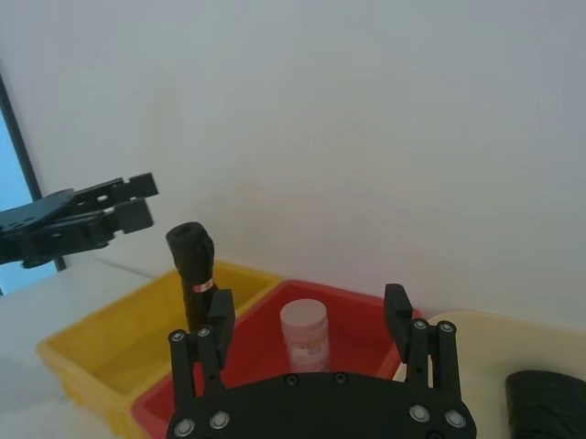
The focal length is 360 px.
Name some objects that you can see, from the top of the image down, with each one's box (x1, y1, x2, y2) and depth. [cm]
black cylindrical object: [167, 222, 217, 332], 42.1 cm
yellow plastic bin: [38, 262, 280, 439], 46.4 cm
red plastic bin: [132, 281, 400, 439], 43.3 cm
pink lidded jar: [280, 299, 330, 372], 36.9 cm
beige plastic bin: [429, 312, 586, 439], 35.6 cm
black cylindrical object: [505, 370, 586, 439], 30.2 cm

